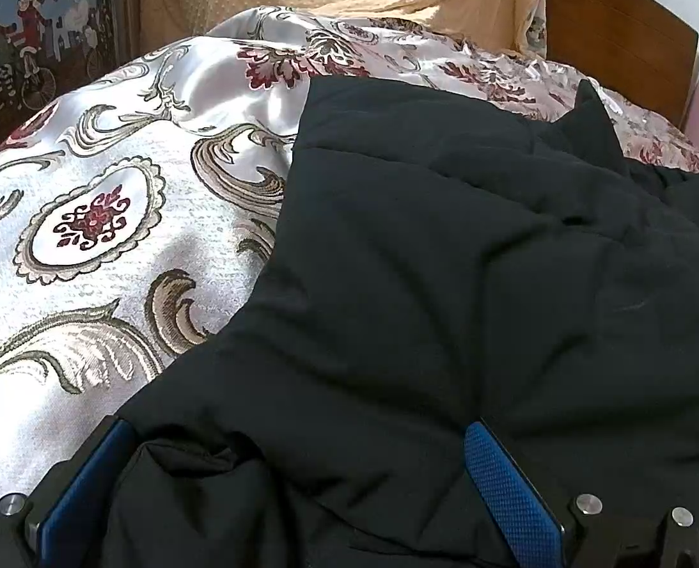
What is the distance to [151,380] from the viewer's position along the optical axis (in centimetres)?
10.3

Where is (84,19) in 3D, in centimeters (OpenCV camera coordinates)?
(-54.5, -59.7, 56.6)

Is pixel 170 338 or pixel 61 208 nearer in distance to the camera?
pixel 170 338

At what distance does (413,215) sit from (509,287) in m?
0.040

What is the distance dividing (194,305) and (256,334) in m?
0.034

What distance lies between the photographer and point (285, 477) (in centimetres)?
9.5

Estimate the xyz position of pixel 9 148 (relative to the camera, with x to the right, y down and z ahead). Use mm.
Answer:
(-215, -94, 173)

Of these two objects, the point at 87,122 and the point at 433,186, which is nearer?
the point at 433,186

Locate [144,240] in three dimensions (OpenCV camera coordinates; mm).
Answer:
(-79, -18, 138)

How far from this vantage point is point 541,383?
0.368ft

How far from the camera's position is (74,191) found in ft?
0.489

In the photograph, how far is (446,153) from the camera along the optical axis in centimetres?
15.3

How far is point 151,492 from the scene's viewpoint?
7.8 cm

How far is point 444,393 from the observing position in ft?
0.361

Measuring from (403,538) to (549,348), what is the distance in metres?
0.073

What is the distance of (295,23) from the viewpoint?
0.366 metres

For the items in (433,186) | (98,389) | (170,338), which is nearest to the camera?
(98,389)

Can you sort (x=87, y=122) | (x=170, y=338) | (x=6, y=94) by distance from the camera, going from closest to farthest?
(x=170, y=338)
(x=87, y=122)
(x=6, y=94)

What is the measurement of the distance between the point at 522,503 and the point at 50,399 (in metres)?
0.130

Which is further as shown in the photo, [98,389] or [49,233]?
[49,233]

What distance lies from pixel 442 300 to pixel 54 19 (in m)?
0.872

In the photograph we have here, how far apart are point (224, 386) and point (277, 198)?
0.364 feet

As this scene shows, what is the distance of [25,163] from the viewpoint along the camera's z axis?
159 millimetres
